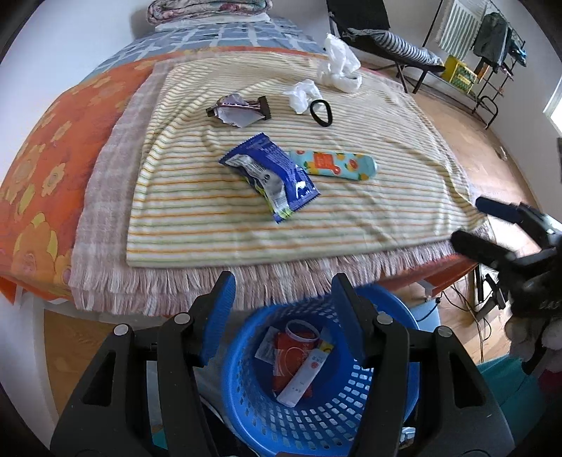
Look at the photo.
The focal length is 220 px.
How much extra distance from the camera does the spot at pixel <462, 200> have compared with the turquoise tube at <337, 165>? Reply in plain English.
The front-to-back separation from the turquoise tube at <337, 165> back to the spot at pixel <462, 200> is 1.5 in.
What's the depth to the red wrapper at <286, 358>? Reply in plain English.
The distance from the camera to the red wrapper at <286, 358> comes out to 15.0 in.
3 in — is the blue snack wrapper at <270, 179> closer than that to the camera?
no
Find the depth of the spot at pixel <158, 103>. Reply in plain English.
The distance from the camera to the spot at pixel <158, 103> comes out to 10.2 in.
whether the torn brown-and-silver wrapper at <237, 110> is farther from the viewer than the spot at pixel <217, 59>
no
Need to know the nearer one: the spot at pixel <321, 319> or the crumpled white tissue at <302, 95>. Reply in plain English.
Of the two, the spot at pixel <321, 319> and the crumpled white tissue at <302, 95>, the one nearest the camera is the crumpled white tissue at <302, 95>.
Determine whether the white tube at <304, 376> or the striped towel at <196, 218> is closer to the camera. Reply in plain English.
Between the white tube at <304, 376> and the striped towel at <196, 218>, the lens is nearest to the striped towel.
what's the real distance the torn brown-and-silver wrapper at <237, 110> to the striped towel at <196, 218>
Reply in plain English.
The direct distance between the torn brown-and-silver wrapper at <237, 110> and the striped towel at <196, 218> works out to 5.9 in.
